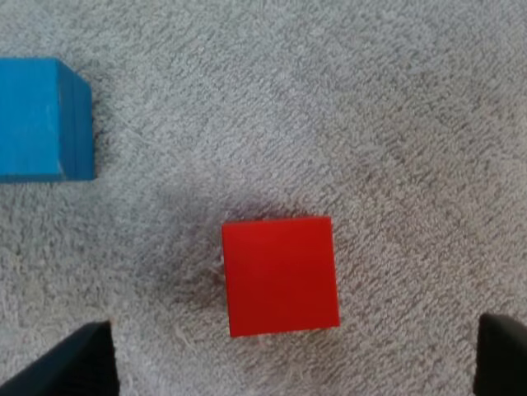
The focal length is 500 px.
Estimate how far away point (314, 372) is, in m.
0.21
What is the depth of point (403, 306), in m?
0.22
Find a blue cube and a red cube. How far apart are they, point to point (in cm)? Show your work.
Blue cube: pixel (40, 120), depth ≈ 15.5 cm
Red cube: pixel (280, 275), depth ≈ 17.9 cm
Offset across the image ≈ 9.0 cm
Depth offset = 17.9 − 15.5 = 2.4 cm
Distance = √(offset across the image² + depth offset²) = √(9.0² + 2.4²) = 9.3 cm
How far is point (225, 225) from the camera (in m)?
0.18
